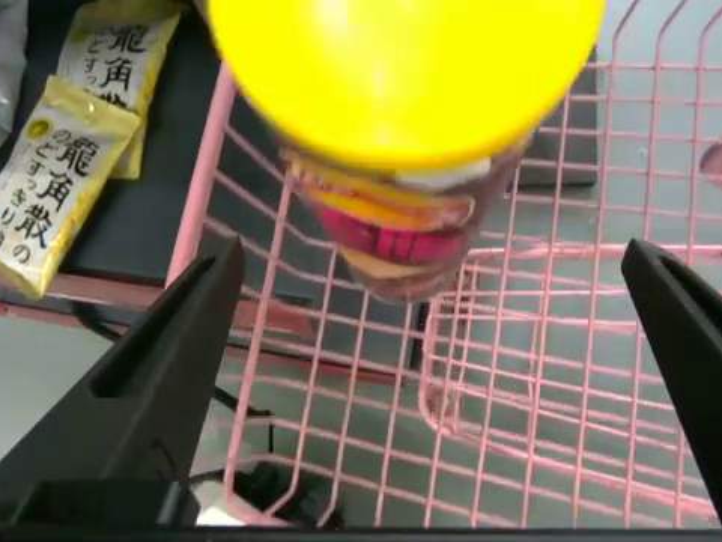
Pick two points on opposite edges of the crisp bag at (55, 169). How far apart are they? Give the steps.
Real span ≈ 18.7 cm
Opposite edges: (0, 270), (96, 97)
Span in pixels = sqrt((96 - 0)^2 + (270 - 97)^2) = 198 px
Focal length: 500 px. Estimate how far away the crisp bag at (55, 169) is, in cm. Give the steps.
Depth = focal length * real span / span in pixels = 500 * 18.7 / 198 = 47.2 cm
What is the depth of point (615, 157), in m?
0.886
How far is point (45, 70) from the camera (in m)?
0.539
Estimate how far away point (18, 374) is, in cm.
102.9
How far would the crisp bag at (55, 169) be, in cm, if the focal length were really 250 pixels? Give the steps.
Depth = focal length * real span / span in pixels = 250 * 18.7 / 198 = 23.6 cm
